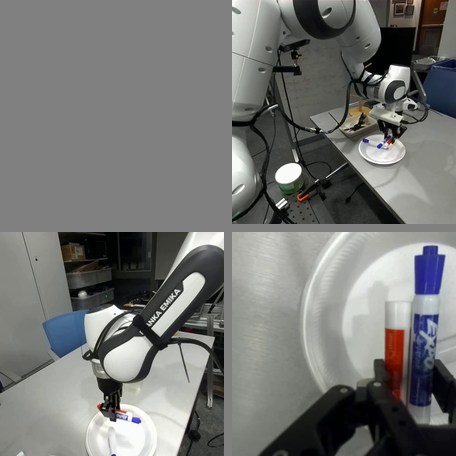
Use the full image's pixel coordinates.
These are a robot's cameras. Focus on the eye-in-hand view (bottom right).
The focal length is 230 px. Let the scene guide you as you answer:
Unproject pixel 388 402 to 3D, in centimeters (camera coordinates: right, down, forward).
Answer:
(2.0, 2.7, 10.3)

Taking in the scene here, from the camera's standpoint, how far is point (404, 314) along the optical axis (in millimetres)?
142

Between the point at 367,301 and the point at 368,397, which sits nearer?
the point at 368,397

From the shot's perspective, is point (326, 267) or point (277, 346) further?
point (277, 346)

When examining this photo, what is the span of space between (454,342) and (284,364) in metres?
0.17

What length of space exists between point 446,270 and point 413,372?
0.11 meters

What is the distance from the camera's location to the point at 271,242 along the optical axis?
0.692ft

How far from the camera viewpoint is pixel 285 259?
214mm

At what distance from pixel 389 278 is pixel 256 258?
123 mm

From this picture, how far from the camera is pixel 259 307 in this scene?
8.96 inches

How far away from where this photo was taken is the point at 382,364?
0.508 feet

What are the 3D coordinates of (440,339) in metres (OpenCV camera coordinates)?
(0.095, -0.004, 0.219)

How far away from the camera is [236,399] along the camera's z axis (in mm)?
257

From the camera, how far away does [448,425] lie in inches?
3.77

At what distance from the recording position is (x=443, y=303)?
210mm

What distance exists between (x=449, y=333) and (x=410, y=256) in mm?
83
